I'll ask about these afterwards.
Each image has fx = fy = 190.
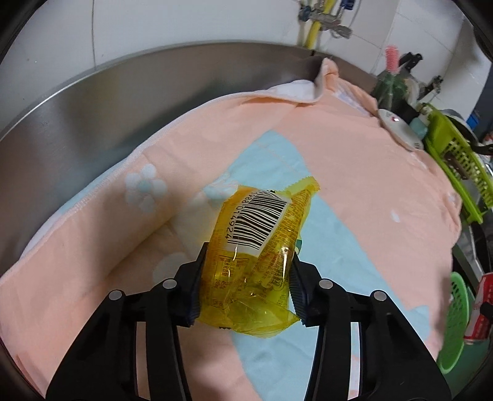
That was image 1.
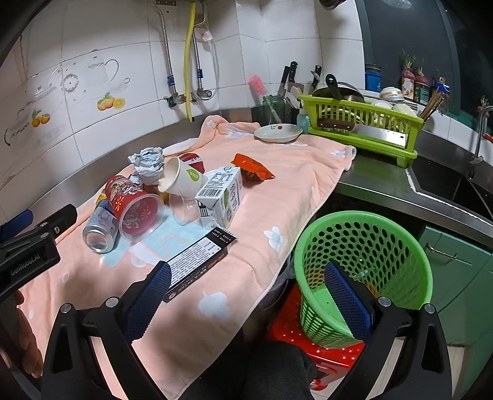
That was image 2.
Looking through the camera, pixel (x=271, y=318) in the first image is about 84 mm away.
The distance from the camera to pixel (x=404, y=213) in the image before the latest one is 226 mm.
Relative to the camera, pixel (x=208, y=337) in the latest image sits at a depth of 176 mm.
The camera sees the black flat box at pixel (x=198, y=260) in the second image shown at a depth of 232 mm.
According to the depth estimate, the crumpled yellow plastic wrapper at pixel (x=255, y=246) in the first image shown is 94 mm from the camera.
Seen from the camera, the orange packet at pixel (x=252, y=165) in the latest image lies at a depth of 370 mm.
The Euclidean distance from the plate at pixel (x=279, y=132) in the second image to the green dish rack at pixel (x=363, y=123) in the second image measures 339 mm.
